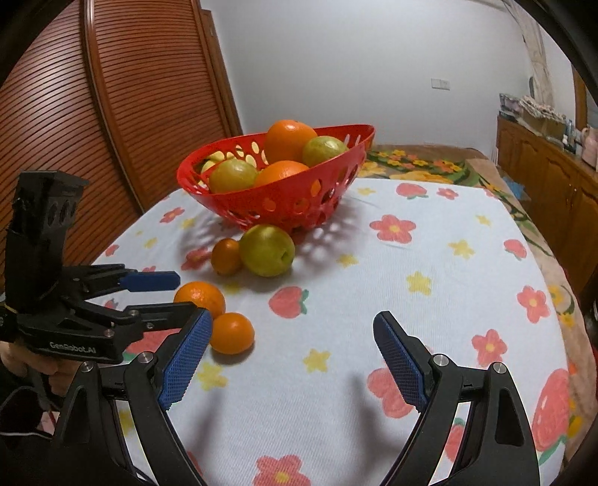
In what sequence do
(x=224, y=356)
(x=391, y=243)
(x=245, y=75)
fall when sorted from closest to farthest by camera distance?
(x=224, y=356)
(x=391, y=243)
(x=245, y=75)

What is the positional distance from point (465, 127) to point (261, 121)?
6.298ft

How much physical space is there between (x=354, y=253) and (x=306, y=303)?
0.07 meters

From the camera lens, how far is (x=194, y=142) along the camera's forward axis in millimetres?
970

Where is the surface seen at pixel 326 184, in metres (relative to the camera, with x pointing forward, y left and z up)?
(0.187, -0.028, 0.053)

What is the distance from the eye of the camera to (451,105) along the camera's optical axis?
130.4 cm

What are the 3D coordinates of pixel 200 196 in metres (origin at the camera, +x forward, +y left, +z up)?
(0.191, 0.083, 0.046)

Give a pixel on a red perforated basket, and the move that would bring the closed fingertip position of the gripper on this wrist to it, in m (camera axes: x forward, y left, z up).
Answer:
[284, 197], offset (0.054, 0.008, 0.077)

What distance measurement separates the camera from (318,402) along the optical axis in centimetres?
12.3

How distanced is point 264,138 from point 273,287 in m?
0.26

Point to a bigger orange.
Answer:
[199,297]

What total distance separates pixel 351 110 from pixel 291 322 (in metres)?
2.02

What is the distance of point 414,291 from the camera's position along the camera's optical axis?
17.3 cm

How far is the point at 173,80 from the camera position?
0.74 metres

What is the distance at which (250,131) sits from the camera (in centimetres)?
211.3

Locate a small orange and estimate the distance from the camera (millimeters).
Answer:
(225, 256), 216 millimeters

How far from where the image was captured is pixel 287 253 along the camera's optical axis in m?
0.20

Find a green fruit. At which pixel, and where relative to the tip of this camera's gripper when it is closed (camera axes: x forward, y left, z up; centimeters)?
(265,250), offset (6.3, 2.4, 3.5)

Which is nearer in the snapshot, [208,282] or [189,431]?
[189,431]

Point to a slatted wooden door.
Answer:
(93, 130)

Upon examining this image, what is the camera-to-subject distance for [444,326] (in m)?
0.14

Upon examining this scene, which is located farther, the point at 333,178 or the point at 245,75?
the point at 245,75
